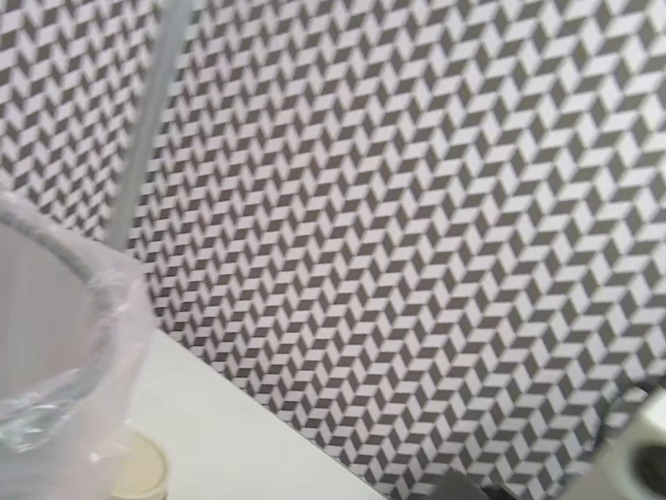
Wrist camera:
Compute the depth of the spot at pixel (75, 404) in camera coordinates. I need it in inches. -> 7.0 in
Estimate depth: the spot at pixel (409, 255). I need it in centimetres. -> 71.3 cm
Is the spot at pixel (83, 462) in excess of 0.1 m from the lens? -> Yes
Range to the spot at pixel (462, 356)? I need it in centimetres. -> 69.9 cm
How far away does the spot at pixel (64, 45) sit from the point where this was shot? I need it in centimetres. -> 65.8 cm
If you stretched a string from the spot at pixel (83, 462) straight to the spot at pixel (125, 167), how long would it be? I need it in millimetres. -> 716 mm
